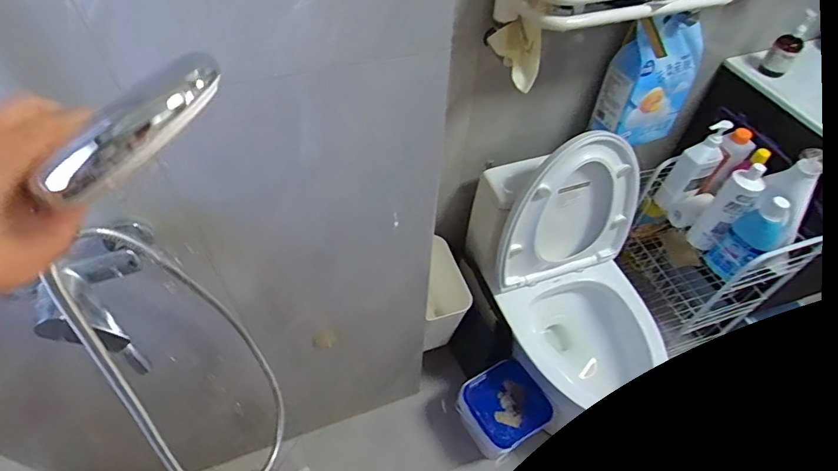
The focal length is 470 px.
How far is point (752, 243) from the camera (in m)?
1.08
